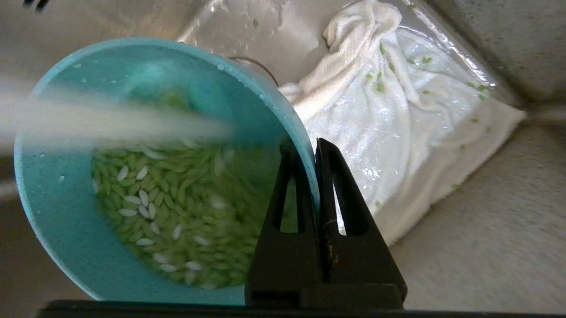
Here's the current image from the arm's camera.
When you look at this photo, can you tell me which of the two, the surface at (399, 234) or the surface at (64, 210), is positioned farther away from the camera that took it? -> Farther: the surface at (399, 234)
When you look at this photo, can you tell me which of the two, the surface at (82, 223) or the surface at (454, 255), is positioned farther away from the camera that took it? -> Farther: the surface at (454, 255)
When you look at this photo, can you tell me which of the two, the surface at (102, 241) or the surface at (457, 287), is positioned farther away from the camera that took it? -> Farther: the surface at (457, 287)
